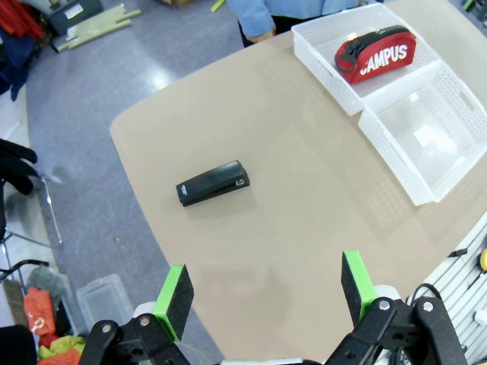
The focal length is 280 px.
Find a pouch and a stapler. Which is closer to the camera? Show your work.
Pouch: at (377, 53), depth ≈ 47.7 cm
Stapler: at (214, 183), depth ≈ 43.0 cm
Comparison: 43.0 < 47.7
Closer to the camera: stapler
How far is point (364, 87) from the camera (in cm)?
52.4
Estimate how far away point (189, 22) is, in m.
1.86
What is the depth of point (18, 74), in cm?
173.9
